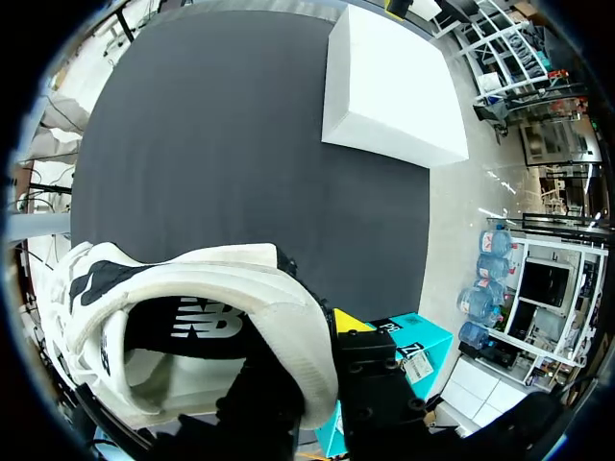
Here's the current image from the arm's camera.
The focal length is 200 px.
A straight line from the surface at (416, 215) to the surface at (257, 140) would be 40.9 cm long.
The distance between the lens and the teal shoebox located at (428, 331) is 38.4 cm.
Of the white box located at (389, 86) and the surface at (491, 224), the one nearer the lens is the white box located at (389, 86).
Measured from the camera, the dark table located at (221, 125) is 31.7 cm away.
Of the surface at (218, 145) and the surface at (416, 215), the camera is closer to the surface at (218, 145).
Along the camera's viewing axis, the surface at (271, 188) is 36.2 cm out.
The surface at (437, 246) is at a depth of 153.4 cm.
